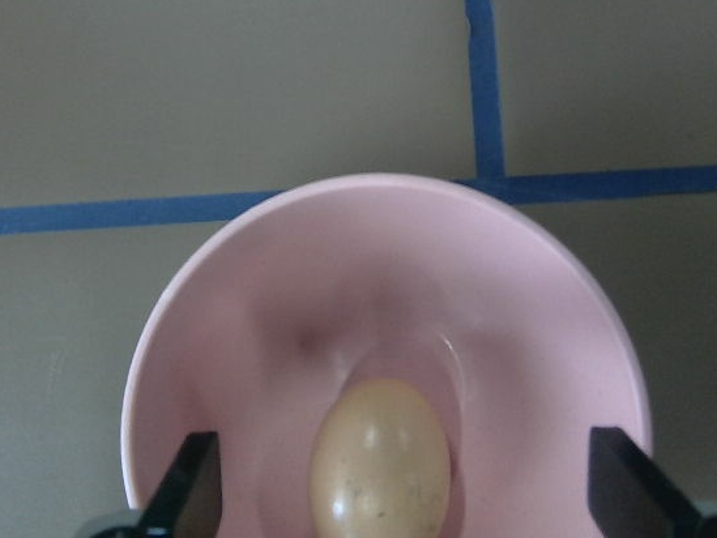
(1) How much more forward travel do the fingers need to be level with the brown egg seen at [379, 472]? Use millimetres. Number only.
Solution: 14
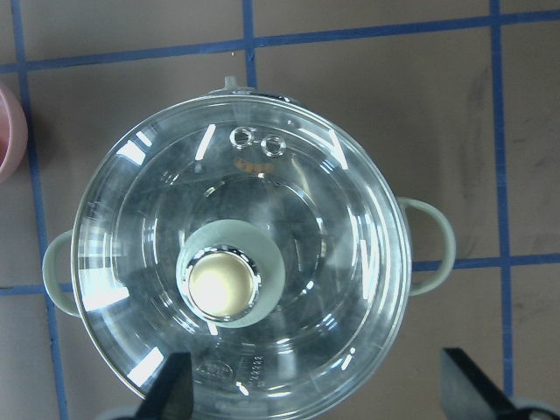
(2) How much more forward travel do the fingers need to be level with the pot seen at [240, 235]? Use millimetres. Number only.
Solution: 90
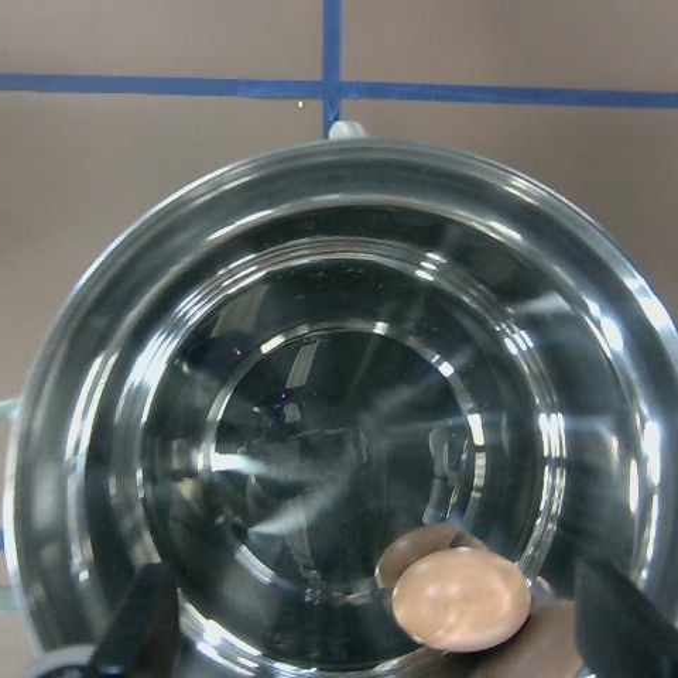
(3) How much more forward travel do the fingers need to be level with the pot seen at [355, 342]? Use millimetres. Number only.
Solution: 149
